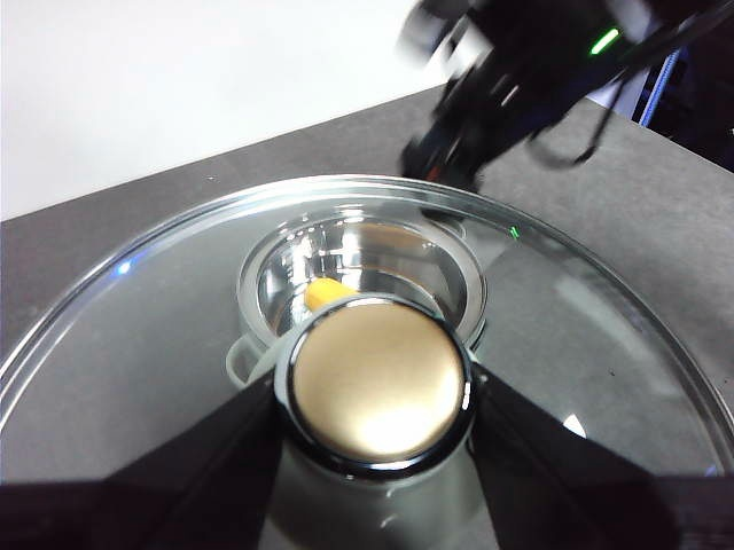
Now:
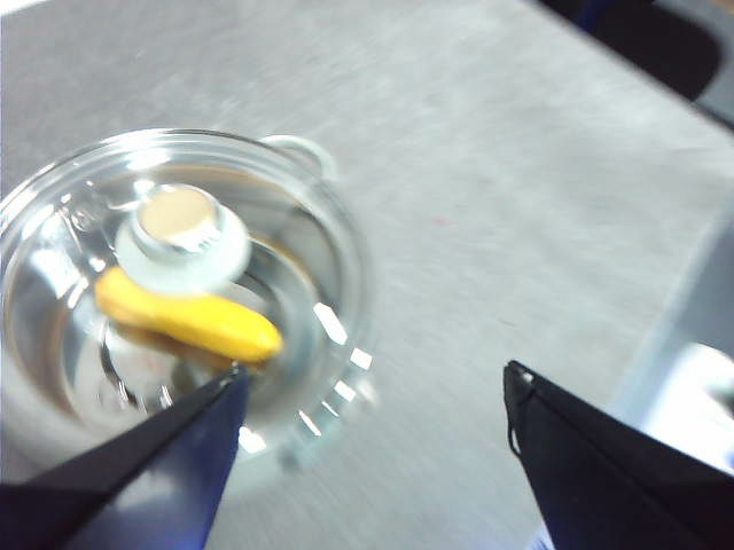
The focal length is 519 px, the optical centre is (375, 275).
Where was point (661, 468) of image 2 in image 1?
on the gripper
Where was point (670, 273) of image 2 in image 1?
out of view
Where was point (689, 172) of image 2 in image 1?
out of view
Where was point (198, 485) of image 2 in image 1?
on the gripper
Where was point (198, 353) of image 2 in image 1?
hidden
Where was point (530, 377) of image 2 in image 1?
on the gripper
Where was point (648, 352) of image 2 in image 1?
out of view
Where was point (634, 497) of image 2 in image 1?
on the gripper
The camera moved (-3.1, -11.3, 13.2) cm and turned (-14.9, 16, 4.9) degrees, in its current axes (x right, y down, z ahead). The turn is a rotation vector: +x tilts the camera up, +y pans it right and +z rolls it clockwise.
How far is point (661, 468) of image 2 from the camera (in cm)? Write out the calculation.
Same point in image 1: it moves with the camera, so can't triangulate
Estimated depth ≈ 8.1 cm
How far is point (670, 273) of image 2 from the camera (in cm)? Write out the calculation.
Same point in image 1: out of view, so can't triangulate
Estimated depth ≈ 59.3 cm
